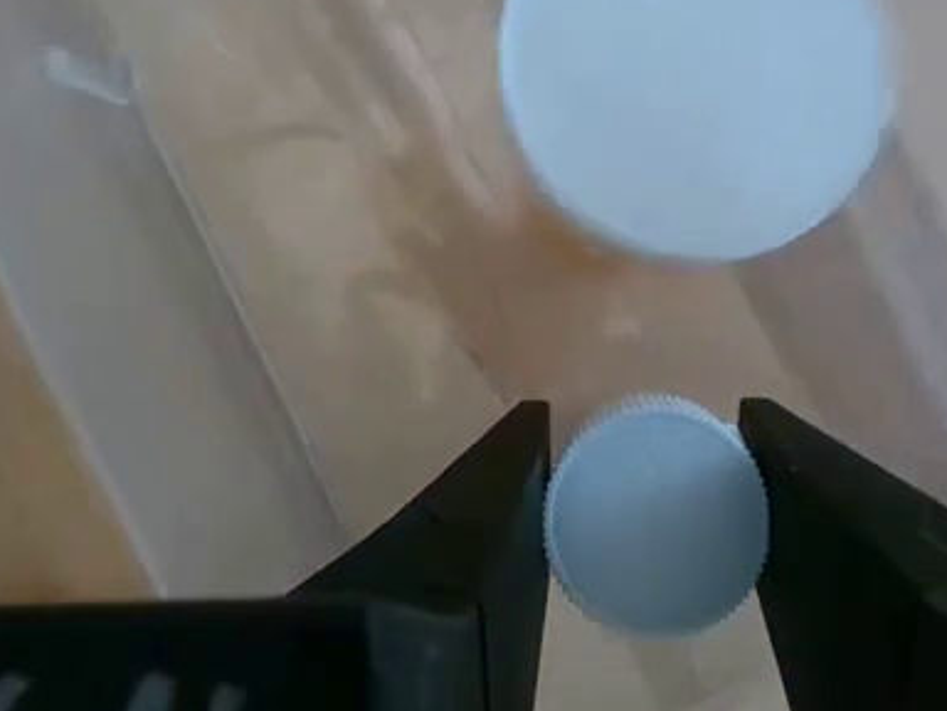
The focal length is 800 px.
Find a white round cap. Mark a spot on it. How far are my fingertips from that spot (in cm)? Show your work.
Where the fingertips would meet: pixel (657, 430), depth: about 10.9 cm
White round cap: pixel (691, 35), depth: about 9.2 cm
Forward = object depth - fingertip depth = 9.2 - 10.9 = -1.7 cm
Right of the fingertips: about 0.2 cm
Down from the fingertips: about -4.8 cm
Distance = sqrt(forward^2 + right^2 + down^2) = sqrt((-1.7)^2 + 0.2^2 + (-4.8)^2) = 5.1 cm
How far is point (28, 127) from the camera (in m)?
0.16
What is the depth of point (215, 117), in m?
0.16
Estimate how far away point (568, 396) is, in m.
0.16
